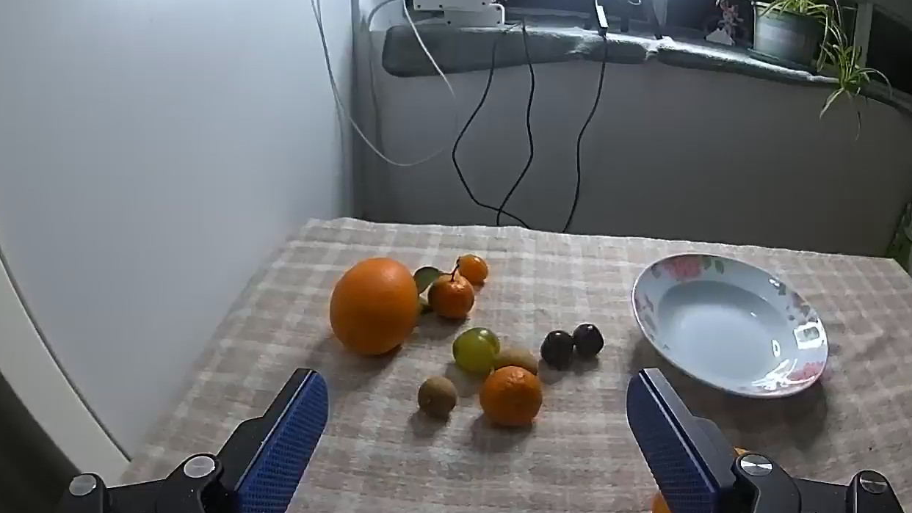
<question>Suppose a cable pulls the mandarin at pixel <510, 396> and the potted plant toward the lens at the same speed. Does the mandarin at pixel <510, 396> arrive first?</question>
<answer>yes</answer>
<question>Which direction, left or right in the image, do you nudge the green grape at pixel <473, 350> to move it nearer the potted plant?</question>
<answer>right</answer>
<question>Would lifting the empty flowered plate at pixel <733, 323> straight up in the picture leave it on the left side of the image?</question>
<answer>no</answer>
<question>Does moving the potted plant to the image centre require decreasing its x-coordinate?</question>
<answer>yes</answer>
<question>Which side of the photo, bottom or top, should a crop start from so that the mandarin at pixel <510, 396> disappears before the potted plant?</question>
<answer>bottom</answer>
